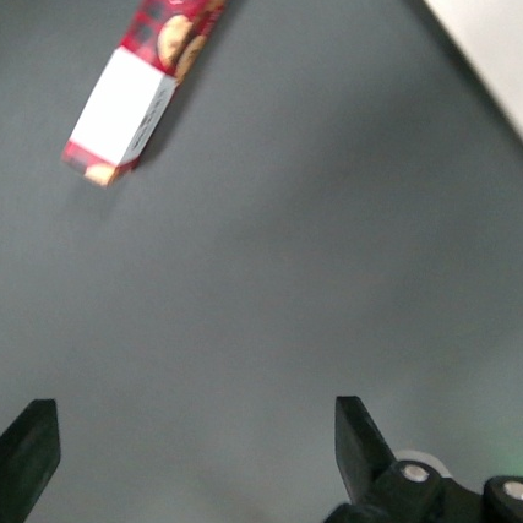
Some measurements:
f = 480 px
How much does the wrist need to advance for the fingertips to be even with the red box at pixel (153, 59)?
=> 213 mm
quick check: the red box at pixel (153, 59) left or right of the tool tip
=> left
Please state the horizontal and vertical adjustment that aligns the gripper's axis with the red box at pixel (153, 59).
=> left by 41 mm, up by 157 mm
